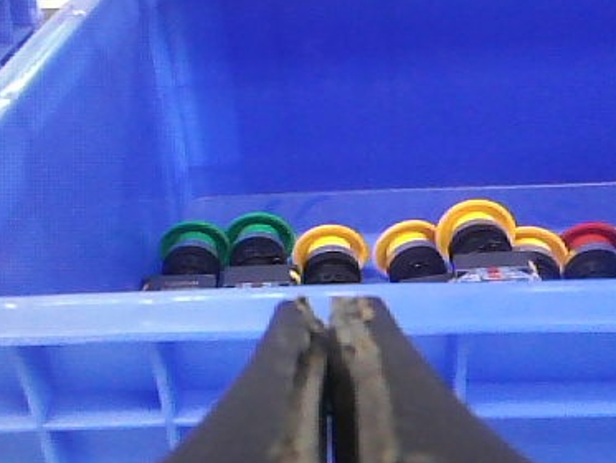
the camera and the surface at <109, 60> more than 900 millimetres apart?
No.
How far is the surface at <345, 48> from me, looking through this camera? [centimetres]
45.6 centimetres.
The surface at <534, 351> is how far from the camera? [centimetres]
17.1 centimetres.
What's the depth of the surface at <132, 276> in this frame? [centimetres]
40.3 centimetres.
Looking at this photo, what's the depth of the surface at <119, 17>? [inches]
15.5 inches.
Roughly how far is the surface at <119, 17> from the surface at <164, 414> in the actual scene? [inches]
10.4 inches.
